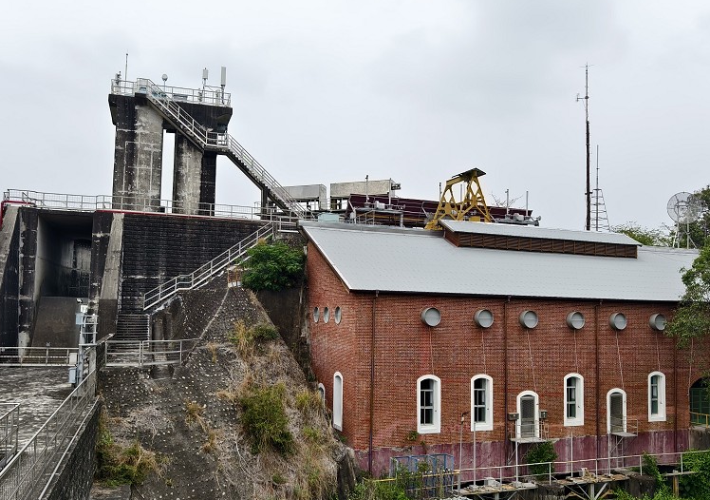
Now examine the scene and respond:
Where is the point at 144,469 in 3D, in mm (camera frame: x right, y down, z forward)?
(-5076, 5285, 13749)

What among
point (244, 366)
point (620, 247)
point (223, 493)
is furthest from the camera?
point (620, 247)

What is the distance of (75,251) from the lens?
32.7 metres

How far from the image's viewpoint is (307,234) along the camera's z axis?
76.6 feet

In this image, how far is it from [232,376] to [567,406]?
40.0ft

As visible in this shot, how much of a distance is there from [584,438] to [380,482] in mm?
8554

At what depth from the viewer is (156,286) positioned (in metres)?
25.9

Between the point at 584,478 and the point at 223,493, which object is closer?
the point at 223,493

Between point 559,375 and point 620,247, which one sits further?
point 620,247

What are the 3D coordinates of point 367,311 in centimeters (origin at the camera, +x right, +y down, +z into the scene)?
(41, 199, 1870)

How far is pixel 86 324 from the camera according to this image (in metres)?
18.3

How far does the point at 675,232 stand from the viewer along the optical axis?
38652 mm

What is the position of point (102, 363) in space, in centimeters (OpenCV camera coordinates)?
(-757, 341, 1719)

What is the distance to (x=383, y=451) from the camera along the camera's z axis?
1818 cm

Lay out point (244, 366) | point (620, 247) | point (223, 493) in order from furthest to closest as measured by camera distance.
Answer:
point (620, 247)
point (244, 366)
point (223, 493)

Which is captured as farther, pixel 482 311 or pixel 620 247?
pixel 620 247

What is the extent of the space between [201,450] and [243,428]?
1.49 meters

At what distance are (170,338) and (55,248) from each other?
12742mm

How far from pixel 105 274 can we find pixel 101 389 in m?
10.00

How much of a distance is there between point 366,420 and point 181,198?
66.9 feet

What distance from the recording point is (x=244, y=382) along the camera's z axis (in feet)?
58.2

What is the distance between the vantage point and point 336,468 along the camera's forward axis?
662 inches

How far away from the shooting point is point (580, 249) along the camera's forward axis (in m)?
27.2
